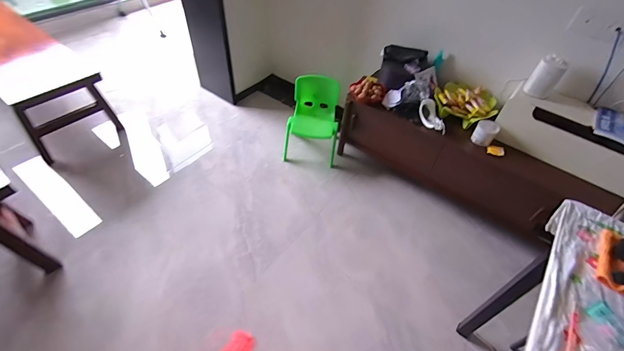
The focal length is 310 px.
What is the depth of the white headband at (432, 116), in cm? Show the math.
Endpoints: (426, 98), (442, 134)
Physical size ≈ 17.3 cm
Apparent size = √((442 - 426)² + (134 - 98)²) = 39 px
Depth = focal length · physical size / apparent size = 310 · 17.3 / 39 = 137.5 cm
